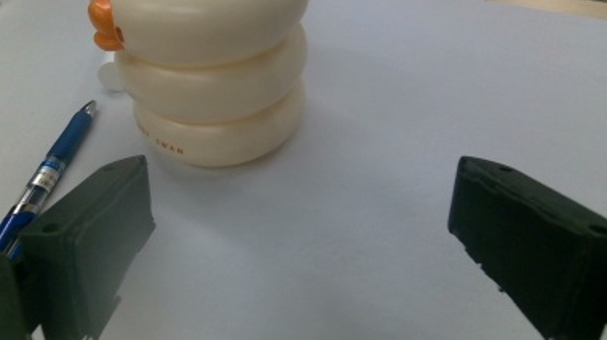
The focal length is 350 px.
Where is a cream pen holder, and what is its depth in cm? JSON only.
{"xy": [197, 16], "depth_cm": 13.1}
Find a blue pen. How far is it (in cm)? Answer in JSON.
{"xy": [24, 209], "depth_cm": 17.1}
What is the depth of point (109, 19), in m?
0.137
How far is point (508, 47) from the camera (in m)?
0.272
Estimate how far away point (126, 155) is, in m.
0.207
